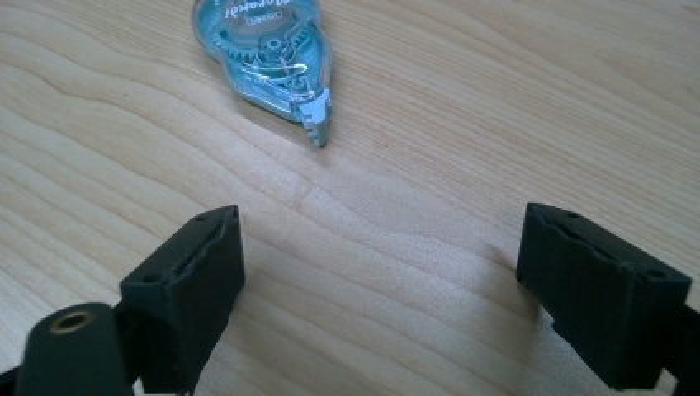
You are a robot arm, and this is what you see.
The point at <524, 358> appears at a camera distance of 3.6 inches.
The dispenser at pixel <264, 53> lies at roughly 5.1 inches from the camera.
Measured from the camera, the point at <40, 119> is 5.2 inches away.
